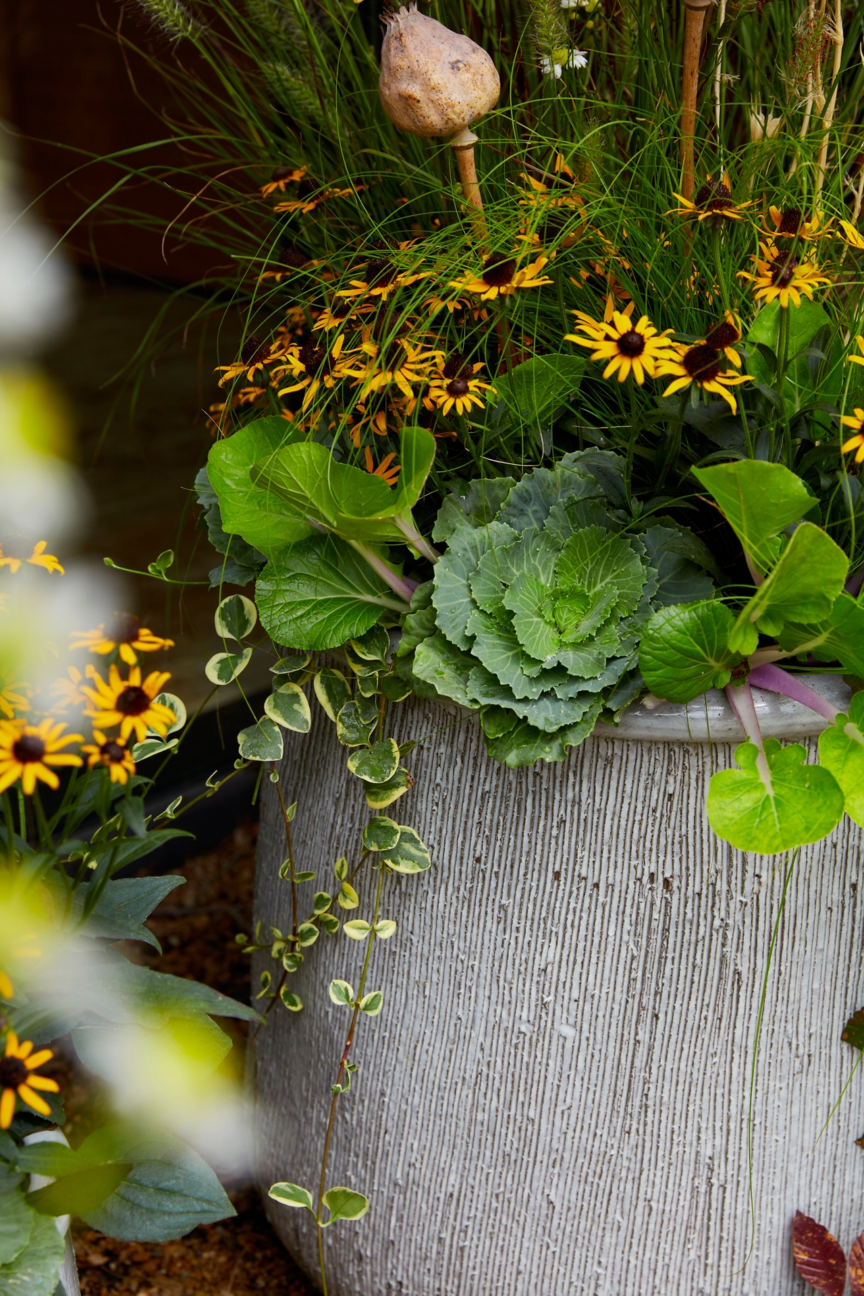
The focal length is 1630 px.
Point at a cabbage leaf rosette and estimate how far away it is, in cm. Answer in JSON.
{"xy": [544, 603], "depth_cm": 104.4}
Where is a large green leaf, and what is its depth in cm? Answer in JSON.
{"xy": [136, 993], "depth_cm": 95.7}
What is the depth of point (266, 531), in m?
1.071
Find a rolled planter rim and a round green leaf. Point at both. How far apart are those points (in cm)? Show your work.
Rolled planter rim: at (713, 714), depth ≈ 100.0 cm
Round green leaf: at (773, 800), depth ≈ 96.3 cm
Difference across the image ≈ 5.7 cm
Depth difference = 100.0 − 96.3 = 3.7 cm
Distance = √(difference across the image² + depth difference²) = √(5.7² + 3.7²) = 6.8 cm
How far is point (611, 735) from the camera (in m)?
1.024
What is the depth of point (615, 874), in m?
1.057
